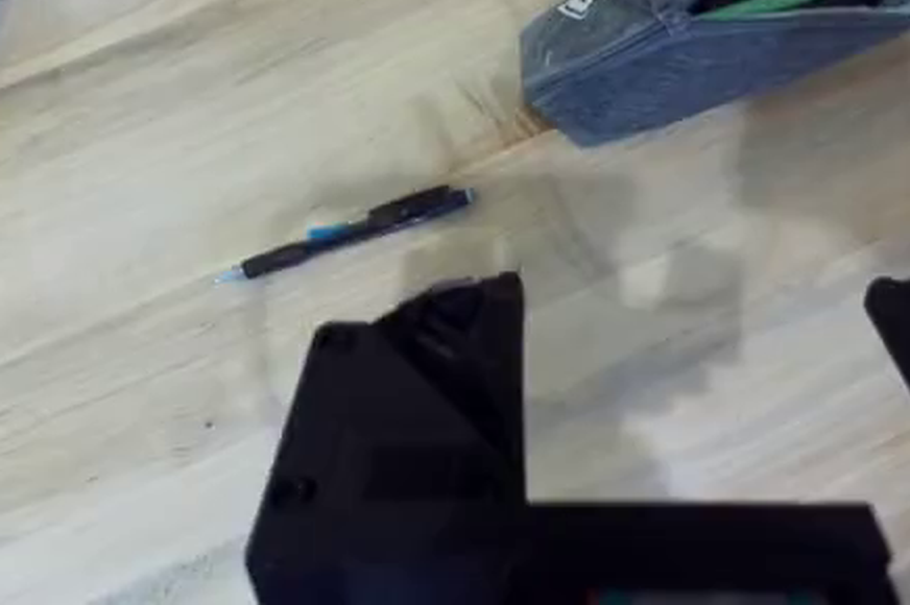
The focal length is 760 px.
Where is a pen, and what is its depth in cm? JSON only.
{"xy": [437, 201], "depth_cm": 42.0}
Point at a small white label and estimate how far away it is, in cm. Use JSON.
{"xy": [577, 7], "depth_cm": 39.0}
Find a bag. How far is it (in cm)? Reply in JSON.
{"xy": [637, 61], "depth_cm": 35.9}
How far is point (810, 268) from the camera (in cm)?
44.6
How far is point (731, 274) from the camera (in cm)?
44.2
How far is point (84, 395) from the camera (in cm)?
41.4
